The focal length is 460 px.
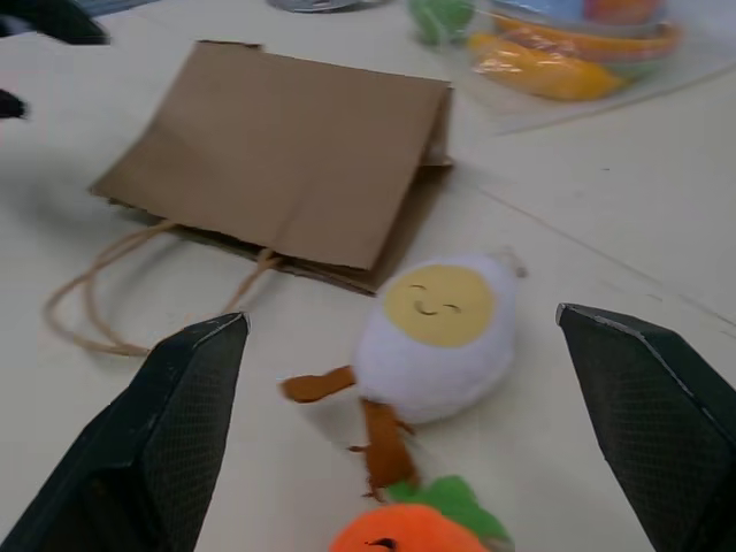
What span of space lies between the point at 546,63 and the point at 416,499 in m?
0.40

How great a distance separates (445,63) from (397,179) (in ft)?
0.89

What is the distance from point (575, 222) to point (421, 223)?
102mm

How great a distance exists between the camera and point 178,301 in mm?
256

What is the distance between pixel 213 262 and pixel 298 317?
0.235 ft

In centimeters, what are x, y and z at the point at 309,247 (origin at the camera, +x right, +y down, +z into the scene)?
(-3.2, -1.7, 26.7)

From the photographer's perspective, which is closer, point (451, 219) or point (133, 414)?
point (133, 414)

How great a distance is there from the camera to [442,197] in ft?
1.05

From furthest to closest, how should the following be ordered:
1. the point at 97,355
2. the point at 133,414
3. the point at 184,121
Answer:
the point at 184,121
the point at 97,355
the point at 133,414

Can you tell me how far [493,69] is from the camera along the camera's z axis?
1.434ft

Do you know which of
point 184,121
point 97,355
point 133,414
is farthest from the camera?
point 184,121

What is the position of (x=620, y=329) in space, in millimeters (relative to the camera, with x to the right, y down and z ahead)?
(45, 9, 79)

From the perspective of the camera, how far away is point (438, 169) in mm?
343

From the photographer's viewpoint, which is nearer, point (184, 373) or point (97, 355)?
point (184, 373)

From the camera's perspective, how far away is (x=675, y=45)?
45.2 cm

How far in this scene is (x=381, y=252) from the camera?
26.2 centimetres

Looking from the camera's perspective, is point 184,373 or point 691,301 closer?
point 184,373

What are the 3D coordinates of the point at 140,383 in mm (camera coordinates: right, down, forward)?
(-33, 16, 67)

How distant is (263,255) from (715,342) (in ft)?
0.81

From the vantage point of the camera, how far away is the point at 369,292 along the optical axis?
258mm

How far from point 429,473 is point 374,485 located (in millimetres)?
24

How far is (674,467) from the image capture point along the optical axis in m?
0.07

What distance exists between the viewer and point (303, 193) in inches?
11.17
